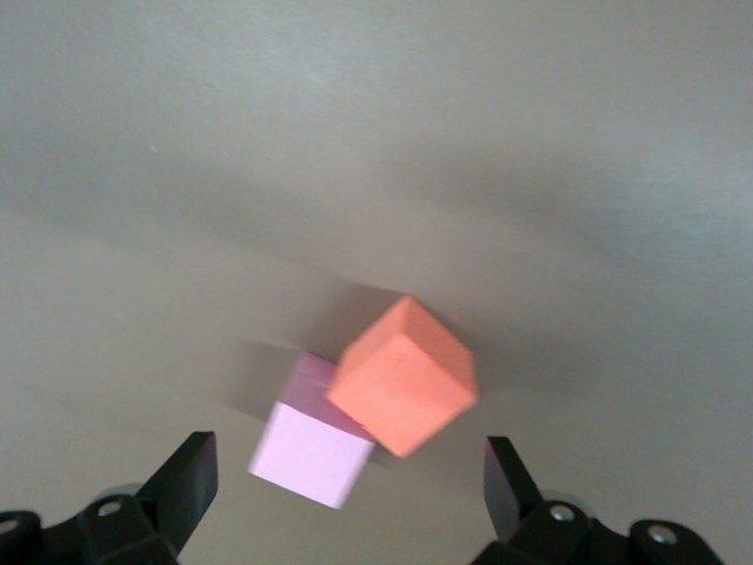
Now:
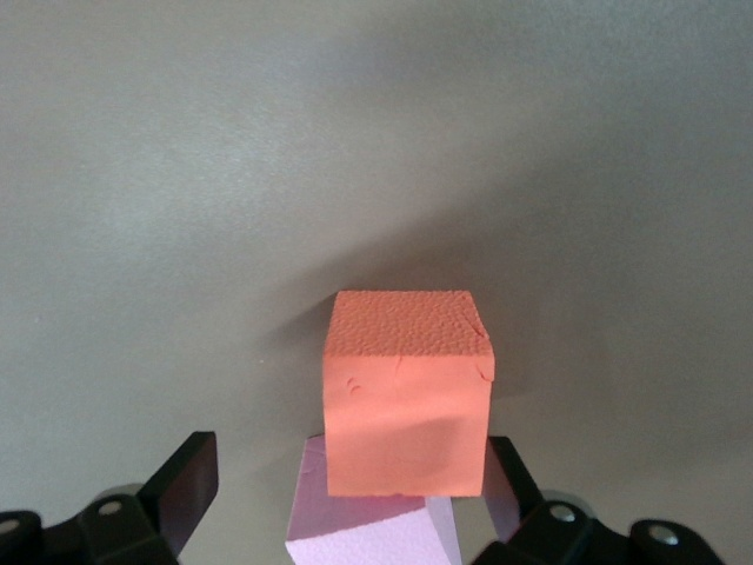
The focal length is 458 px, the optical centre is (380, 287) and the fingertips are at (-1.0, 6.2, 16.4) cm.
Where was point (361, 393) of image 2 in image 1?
[400, 365]
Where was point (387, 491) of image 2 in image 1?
[359, 419]
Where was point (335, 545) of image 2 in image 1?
[306, 424]
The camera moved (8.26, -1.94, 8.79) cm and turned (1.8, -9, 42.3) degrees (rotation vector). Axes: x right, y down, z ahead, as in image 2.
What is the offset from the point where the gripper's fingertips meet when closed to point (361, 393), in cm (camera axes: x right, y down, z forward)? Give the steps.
Same point in image 1: (400, 365)
Lens distortion: small
With the camera's turn undone = (400, 365) rotated by (-1.8, 9, -42.3) degrees = (522, 320)
Disparity in x = 522 − 361 = 161 px
Pixels from centre = 522 − 380 = 142 px
Depth = (focal length × move right − pixels from centre × move ahead) ÷ disparity = (458 × 8.26 − 142 × 8.79) ÷ 161 = (3783.08 − 1248.18) ÷ 161 = 2534.9 ÷ 161 = 15.7 cm
Right of the camera = (x − centre x) × depth ÷ focal length = (361 − 380) × 15.7 ÷ 458 = -0.7 cm
Down from the camera = (y − centre y) × depth ÷ focal length = (393 − 287) × 15.7 ÷ 458 = 3.6 cm
Offset = (right, down, depth) − fingertips = (-0.7, 3.6, 15.7) − (-1.0, 6.2, 16.4) = (0.3, -2.6, -0.7) cm
Between the fingers? no
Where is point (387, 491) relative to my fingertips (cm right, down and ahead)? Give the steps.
Same point in image 1: (359, 419)
Lens distortion: small
With the camera's turn undone = (359, 419) rotated by (-1.8, 9, -42.3) degrees = (528, 390)
Disparity in x = 528 − 387 = 141 px
Pixels from centre = 528 − 380 = 148 px
Depth = (focal length × move right − pixels from centre × move ahead) ÷ disparity = (458 × 8.26 − 148 × 8.79) ÷ 141 = (3783.08 − 1300.92) ÷ 141 = 2482.16 ÷ 141 = 17.6 cm
Right of the camera = (x − centre x) × depth ÷ focal length = (387 − 380) × 17.6 ÷ 458 = 0.3 cm
Down from the camera = (y − centre y) × depth ÷ focal length = (491 − 287) × 17.6 ÷ 458 = 7.8 cm
Offset = (right, down, depth) − fingertips = (0.3, 7.8, 17.6) − (-1.0, 6.2, 16.4) = (1.3, 1.6, 1.2) cm
Between the fingers? maybe
